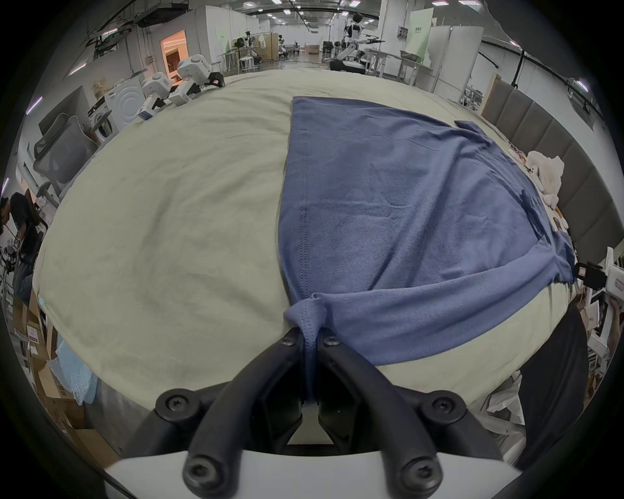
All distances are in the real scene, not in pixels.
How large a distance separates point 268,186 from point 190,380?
0.173m

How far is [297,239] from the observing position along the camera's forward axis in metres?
0.137

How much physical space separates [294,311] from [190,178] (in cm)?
18.3

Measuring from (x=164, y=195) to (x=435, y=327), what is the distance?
0.289 metres

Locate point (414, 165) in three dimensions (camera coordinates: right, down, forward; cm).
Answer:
(12.5, -10.3, 18.9)

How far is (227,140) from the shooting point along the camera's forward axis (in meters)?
0.203

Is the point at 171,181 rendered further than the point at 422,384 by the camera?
Yes

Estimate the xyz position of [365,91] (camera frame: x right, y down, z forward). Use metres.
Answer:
(0.147, -0.440, 0.374)

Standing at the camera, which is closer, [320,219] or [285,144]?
[320,219]

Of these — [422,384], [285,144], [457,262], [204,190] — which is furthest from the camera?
[285,144]

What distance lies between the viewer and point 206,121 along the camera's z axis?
0.813 feet

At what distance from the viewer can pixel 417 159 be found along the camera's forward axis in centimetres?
19.7

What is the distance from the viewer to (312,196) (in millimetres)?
154

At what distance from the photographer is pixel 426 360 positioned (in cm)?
10.7

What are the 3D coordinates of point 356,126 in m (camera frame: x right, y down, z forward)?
(0.066, -0.182, 0.229)

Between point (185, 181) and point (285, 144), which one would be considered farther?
point (285, 144)

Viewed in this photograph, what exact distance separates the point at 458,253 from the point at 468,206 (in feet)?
0.253

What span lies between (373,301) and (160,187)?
250 mm

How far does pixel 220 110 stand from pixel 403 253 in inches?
16.41

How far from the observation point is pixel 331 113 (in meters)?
0.252

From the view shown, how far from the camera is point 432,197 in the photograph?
15.9 centimetres

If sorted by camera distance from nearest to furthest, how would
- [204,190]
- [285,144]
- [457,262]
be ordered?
[457,262] → [204,190] → [285,144]

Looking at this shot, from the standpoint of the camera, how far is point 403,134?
23.5cm
